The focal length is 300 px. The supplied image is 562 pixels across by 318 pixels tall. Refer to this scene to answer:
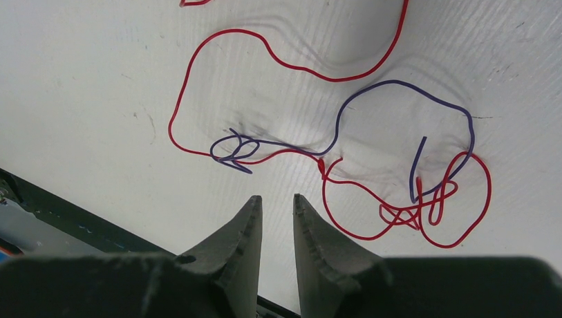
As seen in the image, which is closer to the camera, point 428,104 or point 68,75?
point 428,104

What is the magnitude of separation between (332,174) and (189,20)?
13.8 cm

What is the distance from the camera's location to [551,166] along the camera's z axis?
0.162m

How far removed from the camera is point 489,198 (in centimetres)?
18.5

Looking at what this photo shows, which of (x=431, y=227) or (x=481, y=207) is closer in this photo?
(x=481, y=207)

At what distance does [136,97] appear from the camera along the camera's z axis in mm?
236

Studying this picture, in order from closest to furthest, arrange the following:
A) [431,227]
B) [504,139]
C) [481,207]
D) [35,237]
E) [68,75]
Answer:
[504,139] → [481,207] → [431,227] → [68,75] → [35,237]

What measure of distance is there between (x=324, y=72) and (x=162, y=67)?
0.379 feet

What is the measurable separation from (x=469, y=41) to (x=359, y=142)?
7.9 cm

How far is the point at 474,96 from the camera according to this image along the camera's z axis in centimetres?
15.2

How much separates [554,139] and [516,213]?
5.7cm

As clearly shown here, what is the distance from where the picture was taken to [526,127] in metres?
0.153

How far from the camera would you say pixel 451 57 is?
0.474 ft

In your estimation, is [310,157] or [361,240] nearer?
[310,157]

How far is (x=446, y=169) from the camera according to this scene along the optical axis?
0.183 m

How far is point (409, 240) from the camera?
9.23 inches

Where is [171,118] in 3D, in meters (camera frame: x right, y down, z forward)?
(-0.088, -0.033, 0.237)

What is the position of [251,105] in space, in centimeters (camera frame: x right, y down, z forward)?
(-2.1, -3.7, 20.3)

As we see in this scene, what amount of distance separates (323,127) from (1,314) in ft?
0.588

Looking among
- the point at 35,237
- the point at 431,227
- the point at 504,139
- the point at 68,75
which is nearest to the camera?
the point at 504,139

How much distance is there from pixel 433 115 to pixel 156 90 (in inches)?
7.51

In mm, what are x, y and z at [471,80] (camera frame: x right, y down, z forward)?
(95, -39, 148)

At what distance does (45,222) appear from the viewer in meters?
0.517
